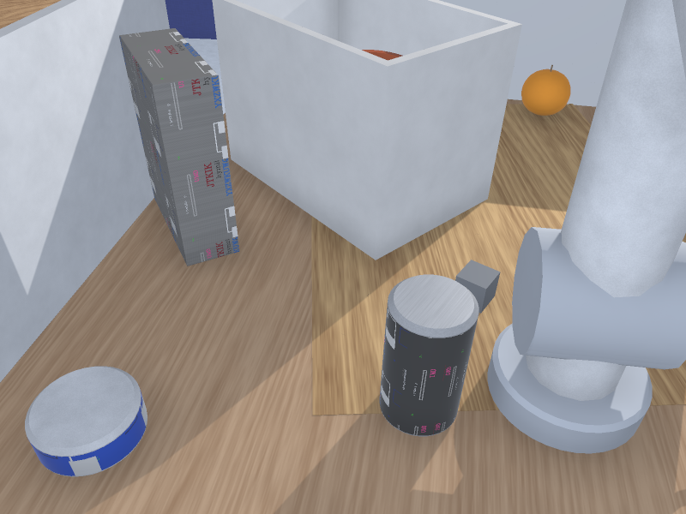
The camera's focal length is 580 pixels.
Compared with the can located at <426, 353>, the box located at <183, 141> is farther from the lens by 0.148 m.
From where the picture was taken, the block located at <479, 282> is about 0.576 m away.
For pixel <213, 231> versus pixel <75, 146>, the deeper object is pixel <75, 146>.
